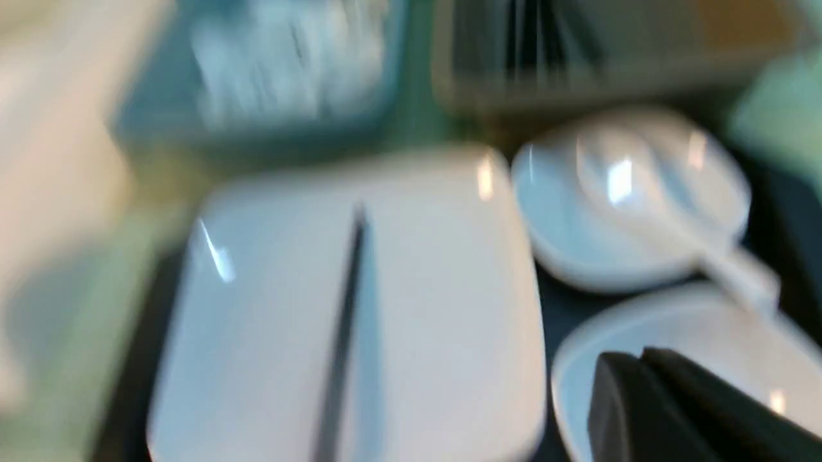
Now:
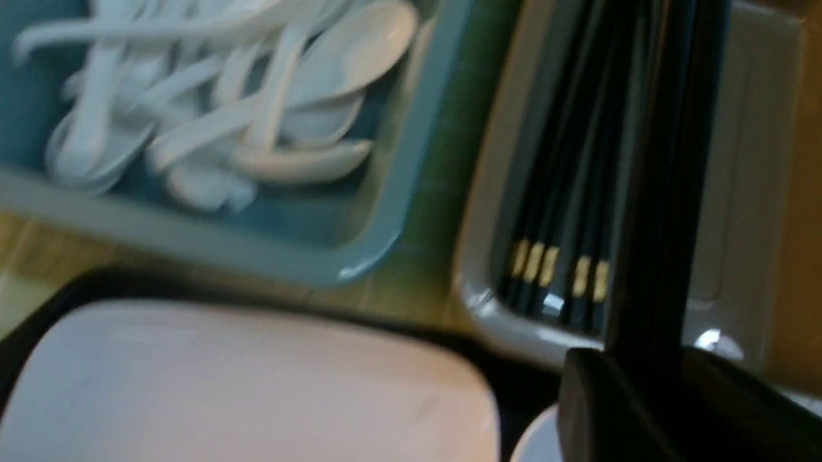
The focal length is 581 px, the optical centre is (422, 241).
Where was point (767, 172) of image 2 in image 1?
out of view
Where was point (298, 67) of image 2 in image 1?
out of view
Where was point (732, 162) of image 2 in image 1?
out of view
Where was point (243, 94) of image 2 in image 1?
out of view
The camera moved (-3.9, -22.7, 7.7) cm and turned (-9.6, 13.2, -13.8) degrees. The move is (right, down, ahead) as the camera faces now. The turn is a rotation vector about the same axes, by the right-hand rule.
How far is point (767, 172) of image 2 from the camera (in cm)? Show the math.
Match in image 1: out of view, so can't triangulate
Depth by eye ≈ 36.3 cm
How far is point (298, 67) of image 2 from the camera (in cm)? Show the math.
Match in image 1: out of view, so can't triangulate
Depth by eye ≈ 32.6 cm
